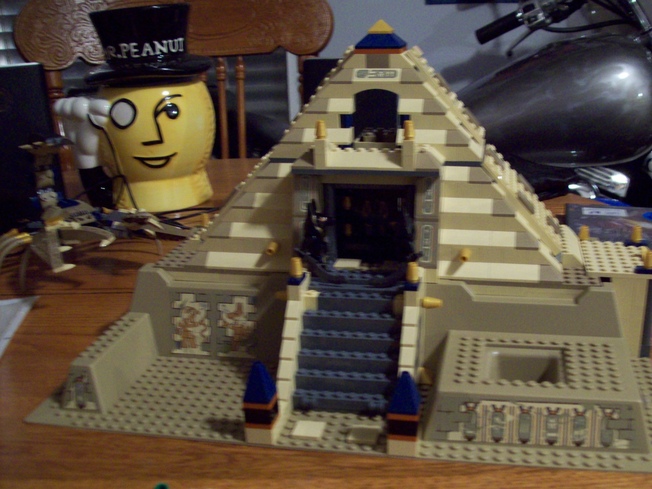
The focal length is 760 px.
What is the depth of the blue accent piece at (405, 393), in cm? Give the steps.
Opposite edges: (403, 371), (403, 414)
Actual size ~ 2.3 cm
Size in the image = 414 - 371 = 43 px
Distance = focal length * actual size / size in the image = 760 * 2.3 / 43 = 40.7 cm
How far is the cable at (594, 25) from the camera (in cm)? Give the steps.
Opposite edges: (546, 30), (633, 22)
Actual size ~ 21.4 cm
Size in the image = sqrt((633 - 546)**2 + (30 - 22)**2) = 87 px
Distance = focal length * actual size / size in the image = 760 * 21.4 / 87 = 186.9 cm
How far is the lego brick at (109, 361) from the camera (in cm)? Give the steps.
Opposite edges: (149, 316), (63, 408)
Actual size ~ 8.3 cm
Size in the image = sqrt((149 - 63)**2 + (408 - 316)**2) = 126 px
Distance = focal length * actual size / size in the image = 760 * 8.3 / 126 = 50.1 cm
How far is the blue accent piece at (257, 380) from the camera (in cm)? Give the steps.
Opposite edges: (259, 361), (259, 403)
Actual size ~ 2.3 cm
Size in the image = 403 - 361 = 42 px
Distance = focal length * actual size / size in the image = 760 * 2.3 / 42 = 41.6 cm
